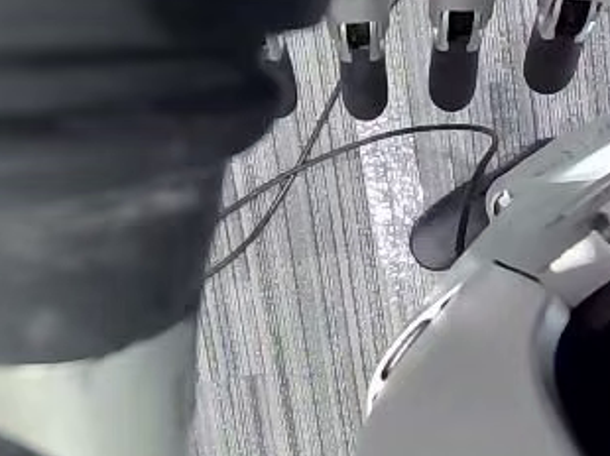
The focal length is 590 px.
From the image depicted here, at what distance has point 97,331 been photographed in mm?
66

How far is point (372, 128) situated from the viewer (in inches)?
22.56

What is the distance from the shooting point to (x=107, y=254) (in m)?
0.06

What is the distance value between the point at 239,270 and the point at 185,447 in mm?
538

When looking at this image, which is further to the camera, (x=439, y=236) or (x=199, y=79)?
(x=439, y=236)

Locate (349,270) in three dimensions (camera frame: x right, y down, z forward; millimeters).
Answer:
(46, 43, 603)

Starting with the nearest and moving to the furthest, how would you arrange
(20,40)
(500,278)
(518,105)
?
(20,40) → (500,278) → (518,105)

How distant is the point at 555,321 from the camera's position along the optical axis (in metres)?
0.16

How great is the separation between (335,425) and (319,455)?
39 mm

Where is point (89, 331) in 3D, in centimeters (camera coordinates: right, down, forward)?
(-2.3, 1.1, 6.5)

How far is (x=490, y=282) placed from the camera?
0.656 ft

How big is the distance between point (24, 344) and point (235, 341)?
1.910 feet

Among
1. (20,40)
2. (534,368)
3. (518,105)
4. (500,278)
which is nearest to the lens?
(20,40)

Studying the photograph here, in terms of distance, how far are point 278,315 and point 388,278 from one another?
12.2cm

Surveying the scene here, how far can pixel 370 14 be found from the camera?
0.489 ft

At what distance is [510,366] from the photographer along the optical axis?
0.14 meters

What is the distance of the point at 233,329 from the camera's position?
0.63 m

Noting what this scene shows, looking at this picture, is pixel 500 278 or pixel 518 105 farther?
pixel 518 105

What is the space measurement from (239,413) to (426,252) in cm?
27.0

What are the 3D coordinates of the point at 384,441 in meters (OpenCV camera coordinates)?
(0.019, 0.051, 0.141)

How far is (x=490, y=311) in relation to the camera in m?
0.17

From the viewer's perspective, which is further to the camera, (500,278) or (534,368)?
(500,278)

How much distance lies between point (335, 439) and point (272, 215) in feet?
0.83
